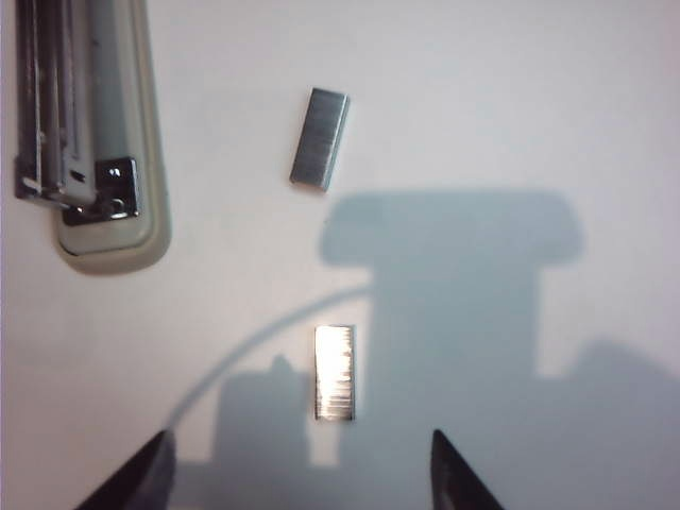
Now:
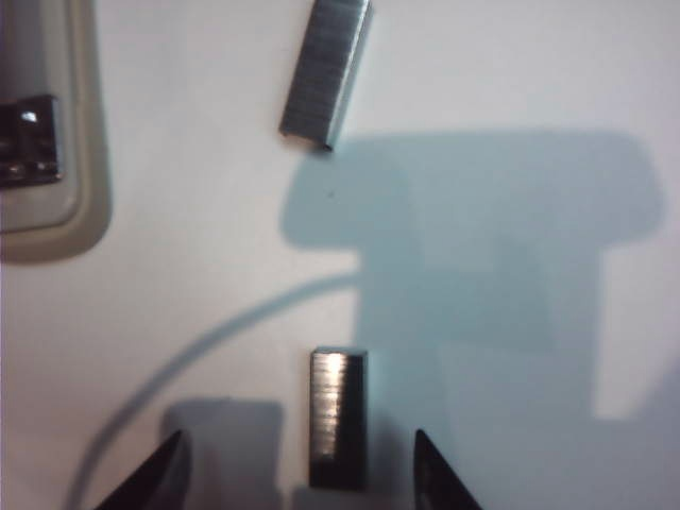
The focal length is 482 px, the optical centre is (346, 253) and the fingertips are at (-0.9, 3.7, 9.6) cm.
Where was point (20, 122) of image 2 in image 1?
[109, 176]
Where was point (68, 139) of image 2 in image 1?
[144, 188]
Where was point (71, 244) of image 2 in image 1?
[143, 260]
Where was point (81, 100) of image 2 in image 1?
[151, 161]
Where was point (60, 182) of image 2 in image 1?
[138, 217]
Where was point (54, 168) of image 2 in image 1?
[134, 208]
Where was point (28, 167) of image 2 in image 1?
[115, 207]
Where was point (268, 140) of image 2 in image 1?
[280, 186]
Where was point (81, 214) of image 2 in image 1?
[152, 239]
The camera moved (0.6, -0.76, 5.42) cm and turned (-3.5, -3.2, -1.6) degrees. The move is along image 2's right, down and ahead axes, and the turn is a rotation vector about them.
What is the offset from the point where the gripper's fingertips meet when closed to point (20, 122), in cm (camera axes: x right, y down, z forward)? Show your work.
Match in image 1: (109, 176)
Lens distortion: small
With the camera's turn undone = (109, 176) rotated by (3.5, 3.2, 1.6) degrees = (142, 142)
Disparity in x = 142 - 20 = 122 px
Pixels from centre = 142 - 346 = -204 px
Depth = (focal length * move right - pixels from centre * move ahead) / disparity = (482 * 0.6 - (-204) * 5.42) / 122 = (289.2 - (-1105.68)) / 122 = 1394.88 / 122 = 11.4 cm
Right of the camera = (x - centre x) * depth / focal length = (20 - 346) * 11.4 / 482 = -7.7 cm
Down from the camera = (y - centre y) * depth / focal length = (122 - 253) * 11.4 / 482 = -3.1 cm
From the fingertips = (right, down, depth) - fingertips = (-7.7, -3.1, 11.4) - (-0.9, 3.7, 9.6) = (-6.8, -6.8, 1.8) cm
Between the fingers? no
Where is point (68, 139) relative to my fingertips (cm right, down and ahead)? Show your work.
Match in image 1: (144, 188)
Lens distortion: small
With the camera's turn undone = (144, 188) rotated by (3.5, 3.2, 1.6) degrees = (175, 154)
Disparity in x = 175 - 68 = 107 px
Pixels from centre = 175 - 346 = -171 px
Depth = (focal length * move right - pixels from centre * move ahead) / disparity = (482 * 0.6 - (-171) * 5.42) / 107 = (289.2 - (-926.82)) / 107 = 1216.02 / 107 = 11.4 cm
Right of the camera = (x - centre x) * depth / focal length = (68 - 346) * 11.4 / 482 = -6.6 cm
Down from the camera = (y - centre y) * depth / focal length = (139 - 253) * 11.4 / 482 = -2.7 cm
From the fingertips = (right, down, depth) - fingertips = (-6.6, -2.7, 11.4) - (-0.9, 3.7, 9.6) = (-5.7, -6.4, 1.8) cm
Between the fingers? no
